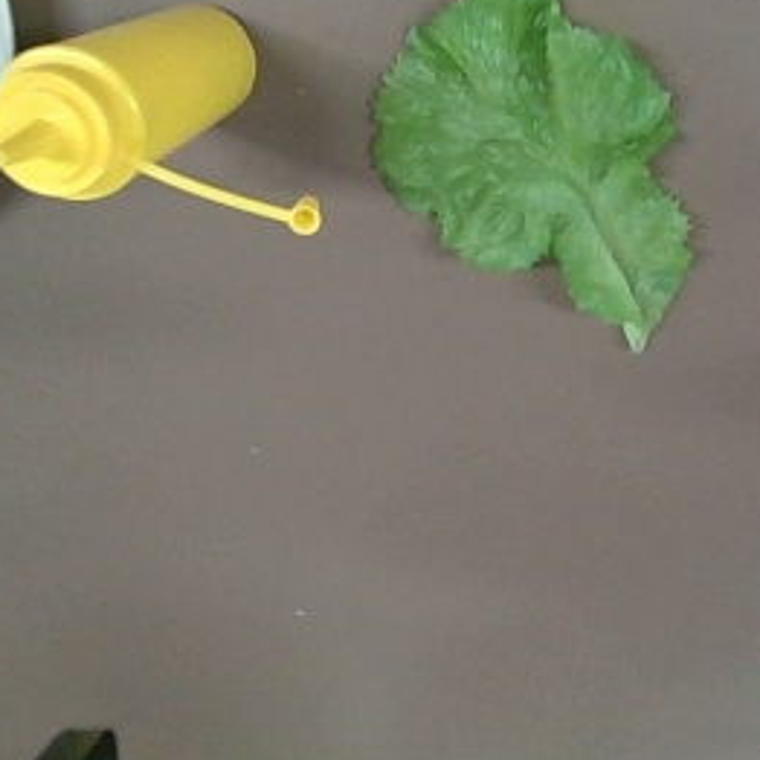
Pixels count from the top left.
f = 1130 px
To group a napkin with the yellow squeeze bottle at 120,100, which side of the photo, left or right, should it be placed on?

left

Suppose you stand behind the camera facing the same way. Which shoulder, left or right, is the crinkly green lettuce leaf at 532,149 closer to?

right

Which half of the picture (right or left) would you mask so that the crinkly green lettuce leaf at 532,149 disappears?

right

